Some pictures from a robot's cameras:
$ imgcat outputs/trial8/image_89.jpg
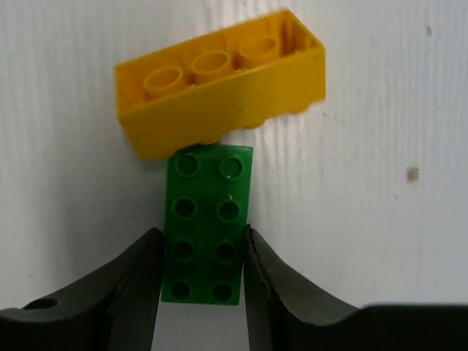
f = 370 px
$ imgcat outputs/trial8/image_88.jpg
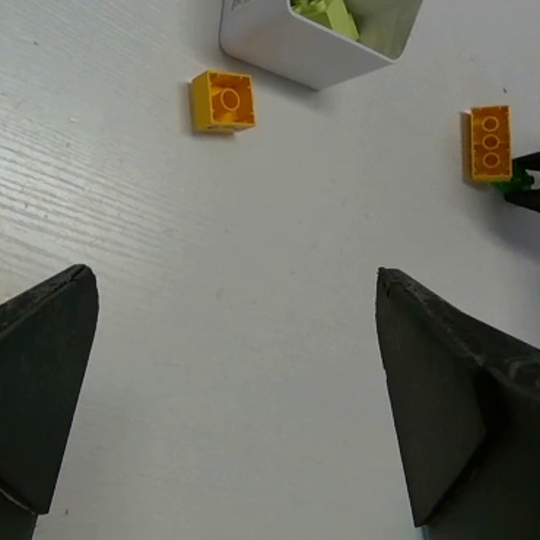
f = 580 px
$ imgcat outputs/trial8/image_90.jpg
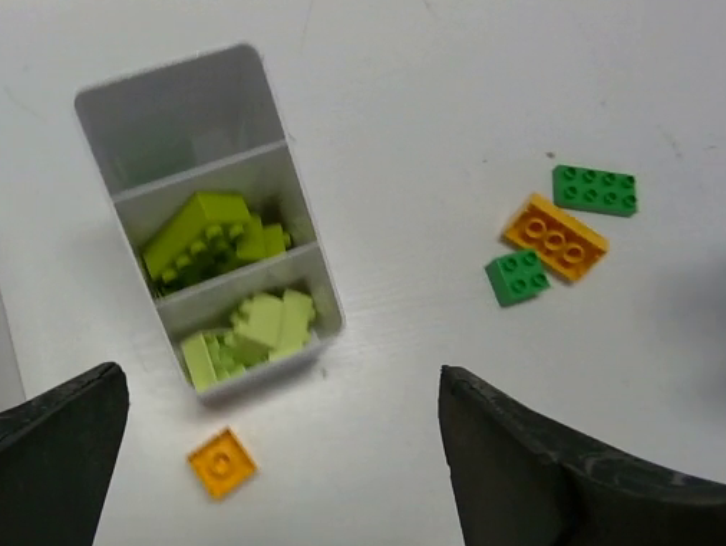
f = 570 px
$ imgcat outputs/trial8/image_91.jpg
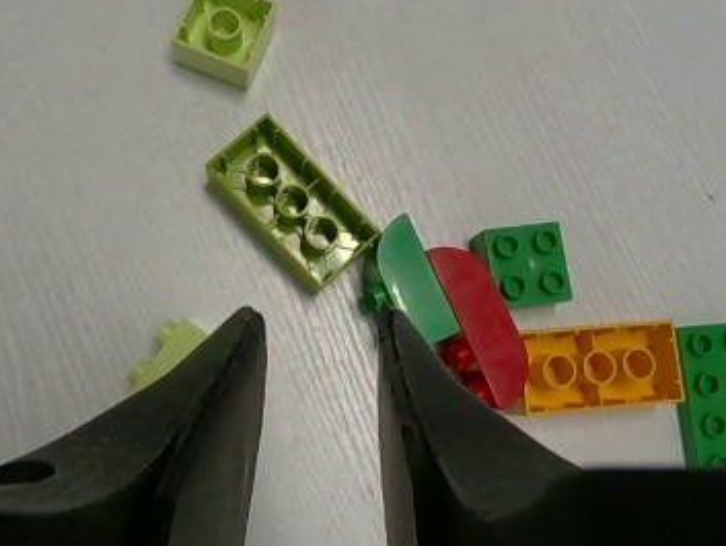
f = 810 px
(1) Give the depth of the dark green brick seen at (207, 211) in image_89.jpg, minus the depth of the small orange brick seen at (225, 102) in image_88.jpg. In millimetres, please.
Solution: -213 mm.
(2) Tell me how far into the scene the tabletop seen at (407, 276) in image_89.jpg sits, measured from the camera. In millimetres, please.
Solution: ~158 mm.
